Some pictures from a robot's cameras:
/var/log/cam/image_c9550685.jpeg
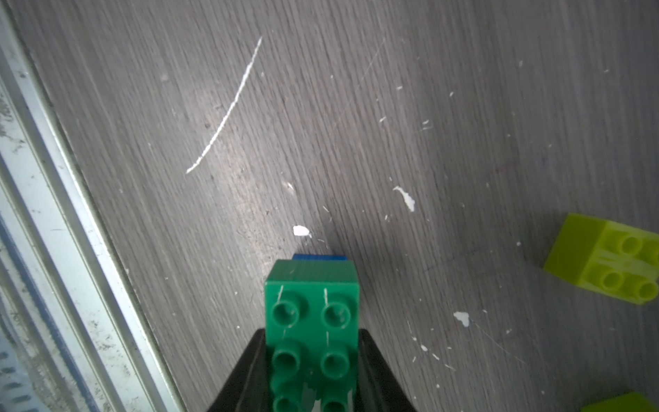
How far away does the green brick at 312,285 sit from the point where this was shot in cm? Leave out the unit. 7.7
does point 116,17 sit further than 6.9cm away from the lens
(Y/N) Y
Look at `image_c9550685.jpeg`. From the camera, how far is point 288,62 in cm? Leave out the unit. 12.0
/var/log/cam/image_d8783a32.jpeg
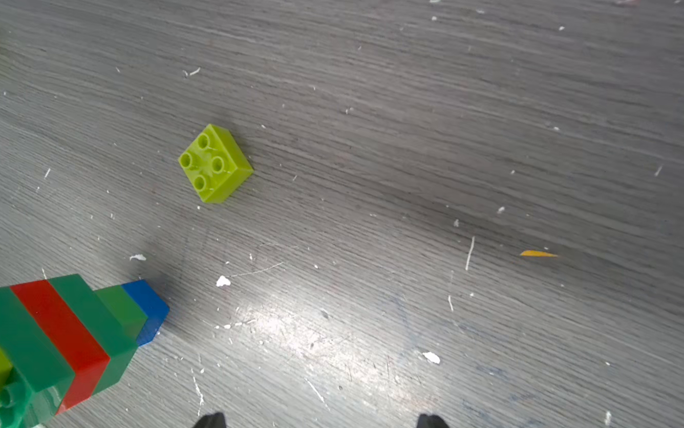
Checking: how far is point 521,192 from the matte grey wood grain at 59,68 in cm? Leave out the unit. 35.0
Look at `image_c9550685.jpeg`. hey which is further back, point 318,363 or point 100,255 point 100,255
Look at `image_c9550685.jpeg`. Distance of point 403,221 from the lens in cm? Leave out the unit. 13.1
